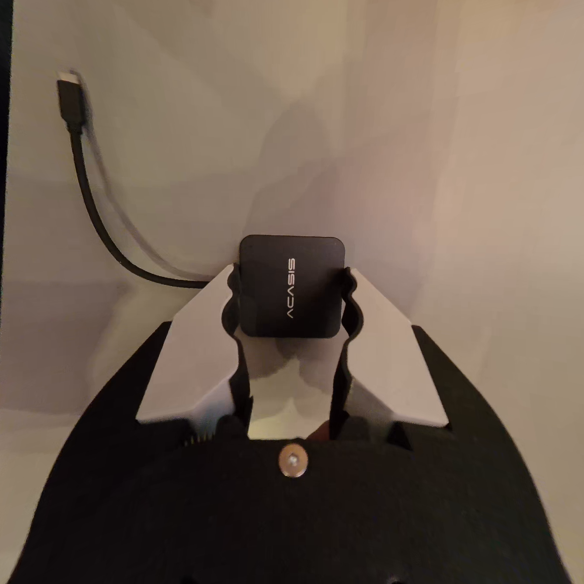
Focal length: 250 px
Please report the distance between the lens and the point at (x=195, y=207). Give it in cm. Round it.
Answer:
16 centimeters.
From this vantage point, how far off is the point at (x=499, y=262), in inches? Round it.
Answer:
6 inches.
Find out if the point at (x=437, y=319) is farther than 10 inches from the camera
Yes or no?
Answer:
No.
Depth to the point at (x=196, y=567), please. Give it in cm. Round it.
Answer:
4 centimeters.
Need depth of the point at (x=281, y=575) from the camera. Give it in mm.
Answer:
37 millimeters.
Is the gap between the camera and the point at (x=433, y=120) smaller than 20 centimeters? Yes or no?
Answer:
Yes.
